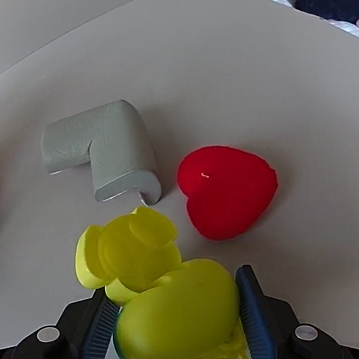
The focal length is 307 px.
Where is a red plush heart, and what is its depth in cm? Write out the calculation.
Pixel: (228, 196)
Opposite edges: (186, 203), (275, 173)
Size in pixels = sqrt((275 - 186)^2 + (203 - 173)^2) = 94 px
Actual size: about 4.5 cm
Distance from the camera = focal length * actual size / size in pixels = 307 * 4.5 / 94 = 14.7 cm
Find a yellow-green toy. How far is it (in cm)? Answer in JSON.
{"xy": [173, 313], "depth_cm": 9.1}
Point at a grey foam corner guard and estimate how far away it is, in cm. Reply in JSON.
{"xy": [104, 151], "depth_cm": 14.9}
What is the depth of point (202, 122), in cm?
19.1
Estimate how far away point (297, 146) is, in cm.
16.9
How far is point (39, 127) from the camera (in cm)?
21.9
